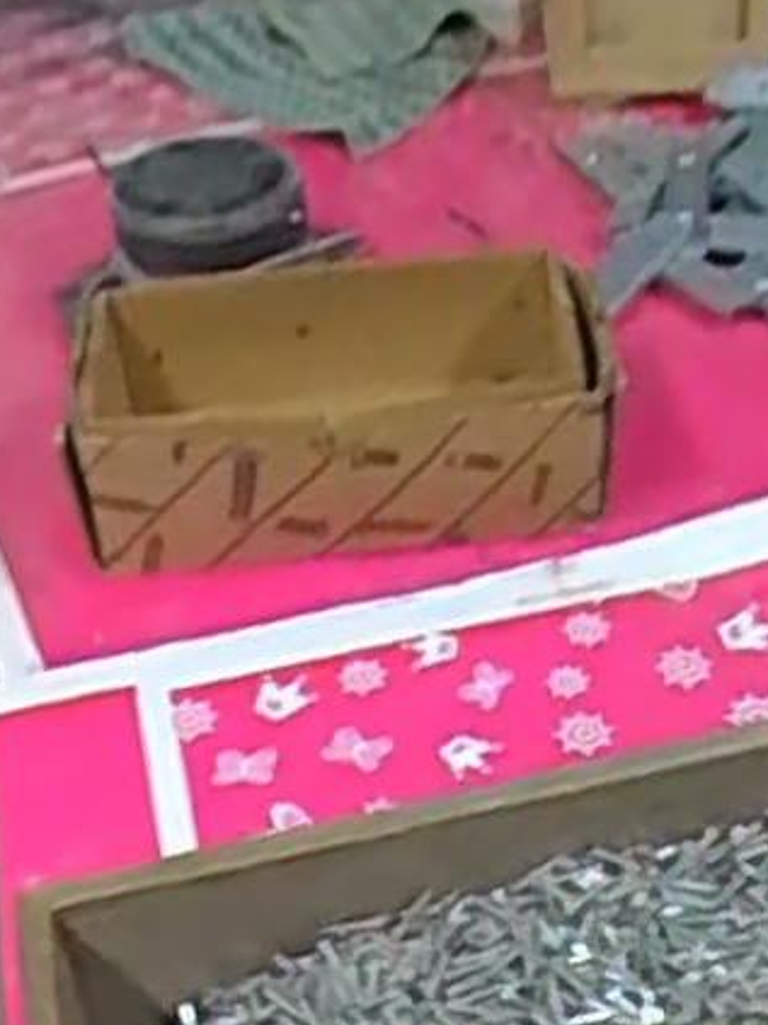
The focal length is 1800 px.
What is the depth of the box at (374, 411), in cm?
65.5
